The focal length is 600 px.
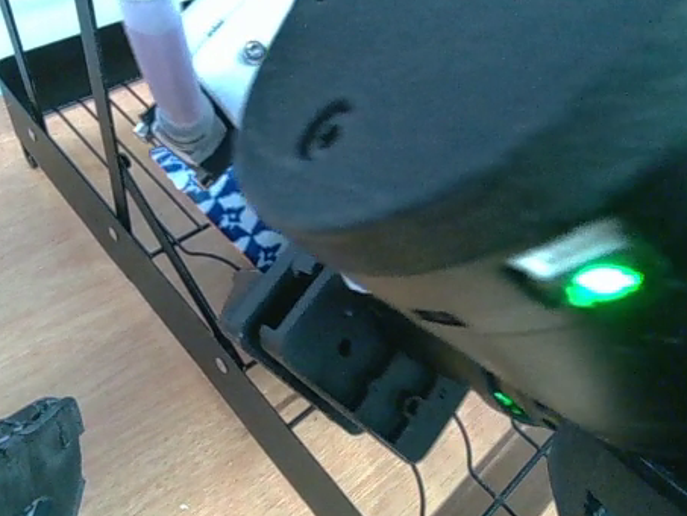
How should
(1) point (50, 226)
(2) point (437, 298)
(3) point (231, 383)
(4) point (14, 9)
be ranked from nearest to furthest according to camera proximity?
1. (2) point (437, 298)
2. (3) point (231, 383)
3. (1) point (50, 226)
4. (4) point (14, 9)

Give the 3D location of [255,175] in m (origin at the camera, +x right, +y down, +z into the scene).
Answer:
(-0.009, -0.008, 0.060)

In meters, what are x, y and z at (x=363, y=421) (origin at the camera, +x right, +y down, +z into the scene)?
(0.005, 0.044, 0.165)

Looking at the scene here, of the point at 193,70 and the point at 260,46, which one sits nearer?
the point at 193,70

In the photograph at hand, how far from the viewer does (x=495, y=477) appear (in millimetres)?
317

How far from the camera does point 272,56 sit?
70 mm

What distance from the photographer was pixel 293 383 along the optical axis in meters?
0.179

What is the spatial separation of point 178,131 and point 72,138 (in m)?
0.327

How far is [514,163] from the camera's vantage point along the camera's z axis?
3.7 centimetres

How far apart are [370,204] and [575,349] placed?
23mm

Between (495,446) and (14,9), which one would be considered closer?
(495,446)

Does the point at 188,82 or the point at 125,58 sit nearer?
the point at 188,82

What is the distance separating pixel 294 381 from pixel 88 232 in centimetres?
24.6

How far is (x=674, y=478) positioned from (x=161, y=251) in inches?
12.82

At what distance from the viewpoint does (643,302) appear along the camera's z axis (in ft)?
0.150

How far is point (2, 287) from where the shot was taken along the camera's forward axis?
336mm

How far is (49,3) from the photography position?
0.431 metres

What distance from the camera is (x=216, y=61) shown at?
13.0 centimetres

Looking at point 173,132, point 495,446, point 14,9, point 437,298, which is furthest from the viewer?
point 14,9

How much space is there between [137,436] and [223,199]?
16.0 cm

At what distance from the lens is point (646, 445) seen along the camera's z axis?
0.069 metres

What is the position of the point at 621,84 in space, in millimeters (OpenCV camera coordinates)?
(16, -10, 34)
